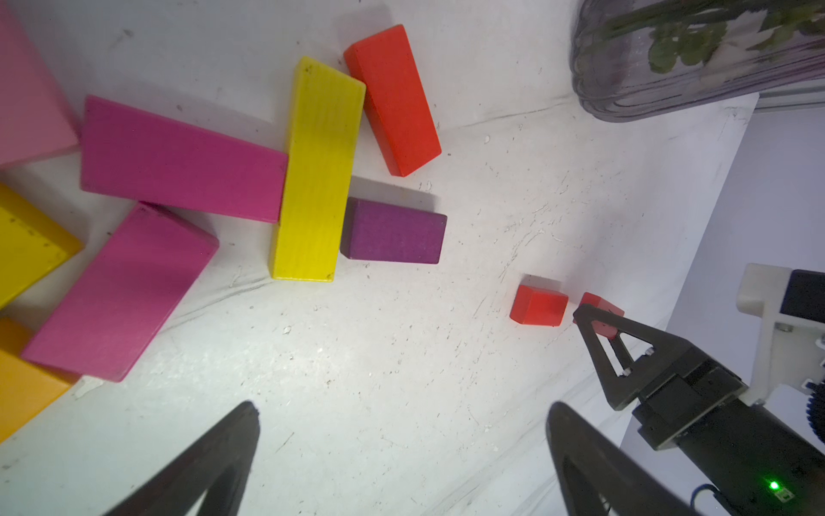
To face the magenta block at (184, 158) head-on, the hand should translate 3.1 inches left and 2.7 inches up.
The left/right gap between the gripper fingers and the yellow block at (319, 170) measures 1.5 inches left.
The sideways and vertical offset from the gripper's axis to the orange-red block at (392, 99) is 0.3 inches left and 3.4 inches up.
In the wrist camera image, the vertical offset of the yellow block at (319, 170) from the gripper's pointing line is 2.4 inches up.
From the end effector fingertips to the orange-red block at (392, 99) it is 5.0 inches.
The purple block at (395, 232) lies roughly 3.4 inches from the fingertips.
